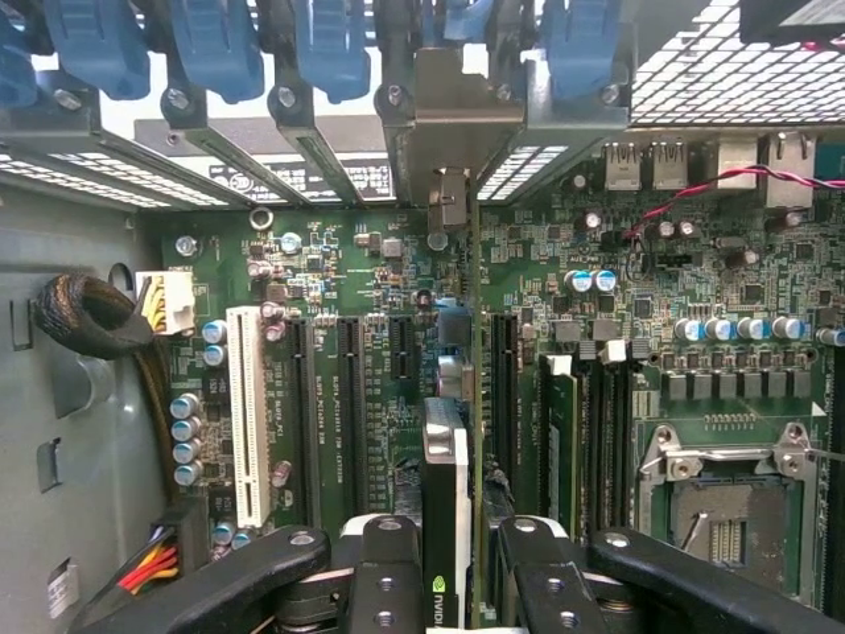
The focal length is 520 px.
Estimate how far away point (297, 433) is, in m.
0.211
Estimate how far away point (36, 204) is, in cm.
14.8
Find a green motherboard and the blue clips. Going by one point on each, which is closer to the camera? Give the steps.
Green motherboard: pixel (329, 266), depth: about 20.8 cm
Blue clips: pixel (329, 46), depth: about 8.5 cm
Compare the depths: 8.5 < 20.8
Answer: blue clips
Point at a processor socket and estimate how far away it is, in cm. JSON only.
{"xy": [720, 509], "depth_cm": 21.7}
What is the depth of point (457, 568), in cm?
13.2
